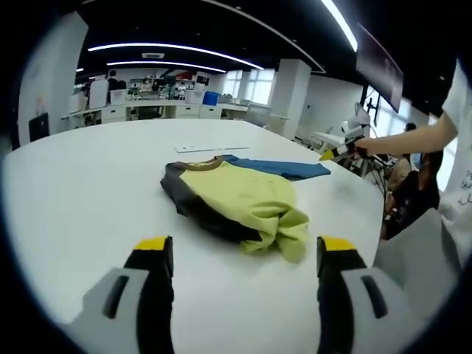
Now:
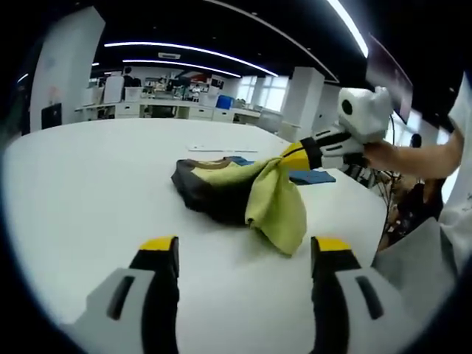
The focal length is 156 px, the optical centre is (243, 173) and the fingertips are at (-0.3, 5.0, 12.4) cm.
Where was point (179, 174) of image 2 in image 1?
[169, 178]
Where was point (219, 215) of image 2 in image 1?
[214, 218]
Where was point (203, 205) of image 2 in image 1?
[195, 208]
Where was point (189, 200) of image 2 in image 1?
[181, 204]
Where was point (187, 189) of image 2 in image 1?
[178, 193]
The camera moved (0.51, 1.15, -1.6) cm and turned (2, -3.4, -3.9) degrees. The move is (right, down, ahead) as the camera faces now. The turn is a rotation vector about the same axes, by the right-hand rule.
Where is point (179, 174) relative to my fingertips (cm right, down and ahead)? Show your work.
In image 1: (169, 178)
Lens distortion: small
With the camera's turn undone = (169, 178) rotated by (-2, 3.4, 3.9) degrees = (180, 179)
Shift in y = 179 − 174 = 5 px, too small to triangulate
Depth ≈ 31.7 cm
Right of the camera ≈ -13.8 cm
Down from the camera ≈ 0.2 cm
Offset = (right, down, depth) − fingertips = (-13.8, 0.2, 31.7) − (-0.3, 5.0, 12.4) = (-13.5, -4.8, 19.3) cm
Is that point where the fingertips would close? no
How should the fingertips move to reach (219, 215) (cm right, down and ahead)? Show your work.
In image 1: (214, 218)
Lens distortion: small
With the camera's turn undone = (214, 218) rotated by (-2, 3.4, 3.9) degrees = (220, 222)
Shift in y = 222 − 215 = 7 px, too small to triangulate
Depth ≈ 26.9 cm
Right of the camera ≈ -4.2 cm
Down from the camera ≈ 7.5 cm
Offset = (right, down, depth) − fingertips = (-4.2, 7.5, 26.9) − (-0.3, 5.0, 12.4) = (-3.9, 2.5, 14.5) cm
Is that point where the fingertips would close? no
